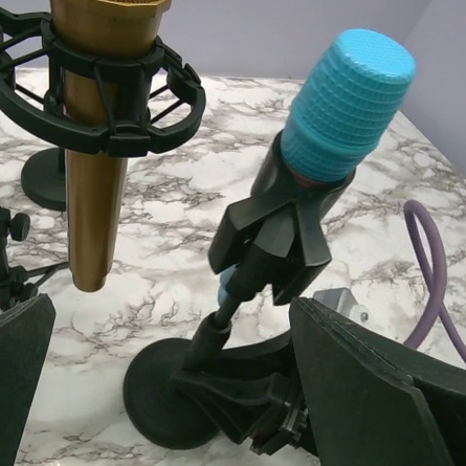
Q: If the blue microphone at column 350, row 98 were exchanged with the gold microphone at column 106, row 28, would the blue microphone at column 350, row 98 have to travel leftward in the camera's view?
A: yes
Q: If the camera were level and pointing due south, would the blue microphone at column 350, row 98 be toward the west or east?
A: west
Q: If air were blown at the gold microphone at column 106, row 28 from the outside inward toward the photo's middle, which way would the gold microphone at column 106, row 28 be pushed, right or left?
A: right
